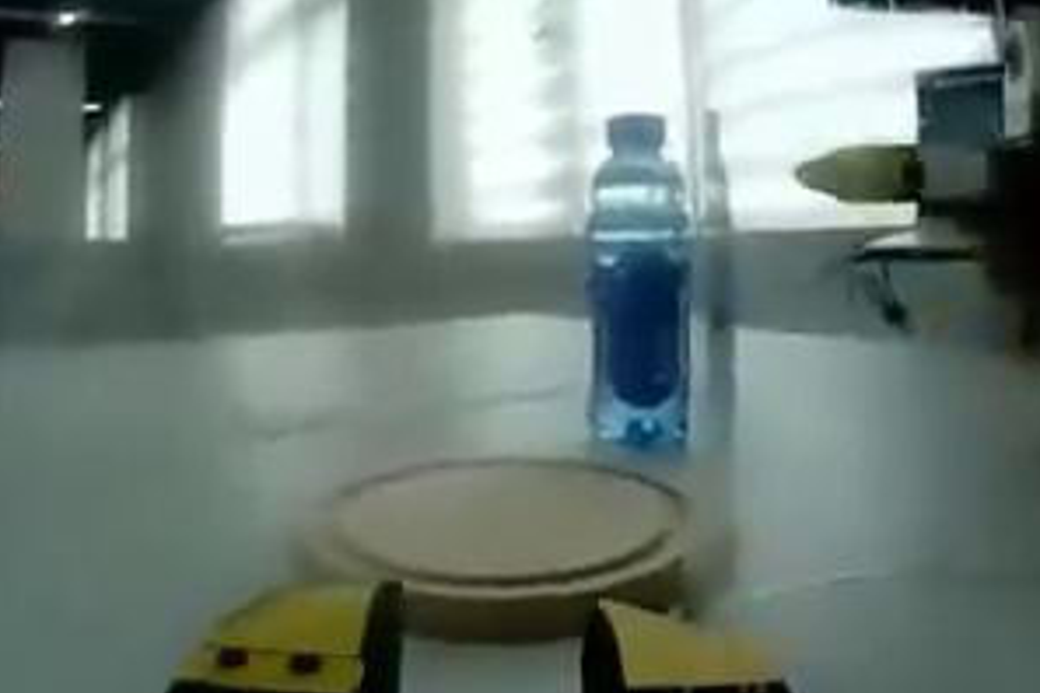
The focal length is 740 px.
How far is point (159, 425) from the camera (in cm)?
50.7
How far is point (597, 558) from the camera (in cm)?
24.6
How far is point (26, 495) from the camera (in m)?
0.325
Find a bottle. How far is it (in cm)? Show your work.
Location: (635, 215)
Endpoints: (590, 280), (688, 280)
Apparent size = 688 - 590 = 98 px
True size ≈ 6.4 cm
Depth = focal length × true size / apparent size = 740 × 6.4 / 98 = 48.3 cm
